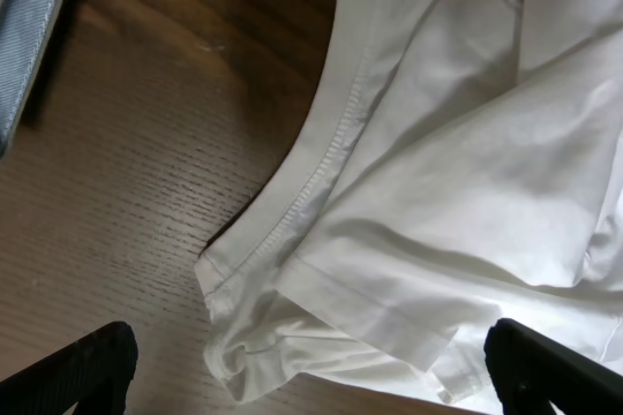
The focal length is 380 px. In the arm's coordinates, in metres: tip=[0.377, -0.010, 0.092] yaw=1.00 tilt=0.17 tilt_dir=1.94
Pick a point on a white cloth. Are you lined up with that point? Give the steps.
White cloth: at (464, 206)
Spot straight below the gripper: (291, 212)
Error right in the picture ≈ 0.084 m
Error up in the picture ≈ 0.005 m
Picture right, in the arm's axes = (cos(yaw), sin(yaw)) = (cos(1.00), sin(1.00)) = (0.540, 0.841)
Picture up, in the arm's axes = (-sin(yaw), cos(yaw)) = (-0.841, 0.540)
Move = error right × picture right + error up × picture up = 0.084 × (0.540, 0.841) + 0.005 × (-0.841, 0.540) = (0.041, 0.073) m
Goal = tip + move = (0.377, -0.010) + (0.041, 0.073) = (0.418, 0.063) m
Length of the move = √(0.041² + 0.073²) = 0.084 m
Lined up (within 0.02 m)? 0.084 ≥ 0.02, so no
